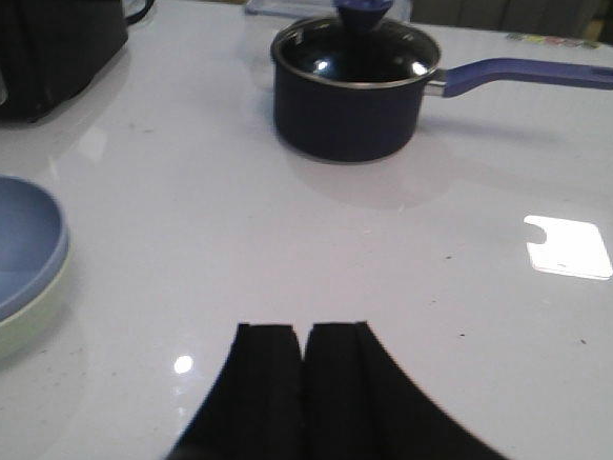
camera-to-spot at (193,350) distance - 35.8 cm
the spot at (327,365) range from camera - 10.2 cm
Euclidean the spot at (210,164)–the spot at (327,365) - 44.3 cm
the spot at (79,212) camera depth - 45.7 cm
